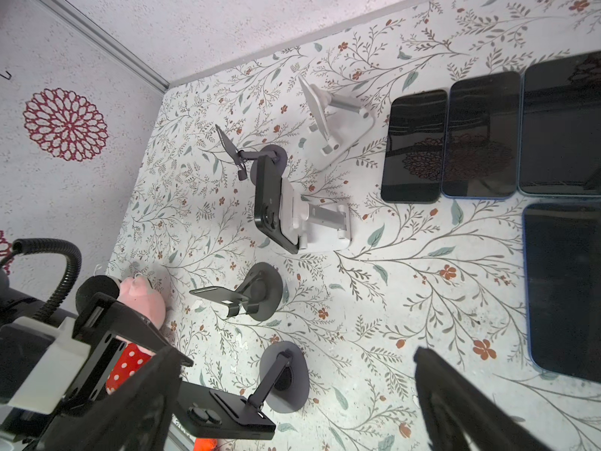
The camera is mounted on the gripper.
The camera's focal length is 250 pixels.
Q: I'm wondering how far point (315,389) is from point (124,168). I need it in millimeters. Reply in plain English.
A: The 3D distance between point (124,168) and point (315,389) comes to 800 mm.
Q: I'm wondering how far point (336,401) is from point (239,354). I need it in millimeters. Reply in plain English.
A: The 3D distance between point (239,354) and point (336,401) comes to 167 mm.
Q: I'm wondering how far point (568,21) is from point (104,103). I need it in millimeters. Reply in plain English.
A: The 3D distance between point (104,103) and point (568,21) comes to 975 mm.
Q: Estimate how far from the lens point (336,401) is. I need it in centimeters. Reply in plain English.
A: Looking through the camera, point (336,401) is about 31.8 cm away.
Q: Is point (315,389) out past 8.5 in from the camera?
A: yes
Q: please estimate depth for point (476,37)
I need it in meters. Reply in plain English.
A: Point (476,37) lies at roughly 0.332 m from the camera.
